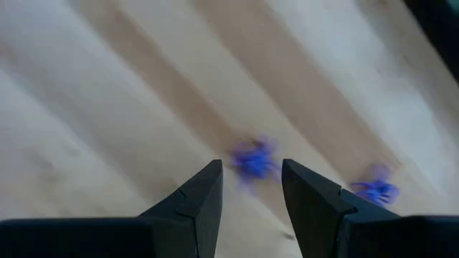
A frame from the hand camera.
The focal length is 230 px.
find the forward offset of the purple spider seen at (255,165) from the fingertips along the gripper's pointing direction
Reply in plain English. The along-axis distance from the fingertips to the purple spider seen at (255,165) works out to 23 millimeters.
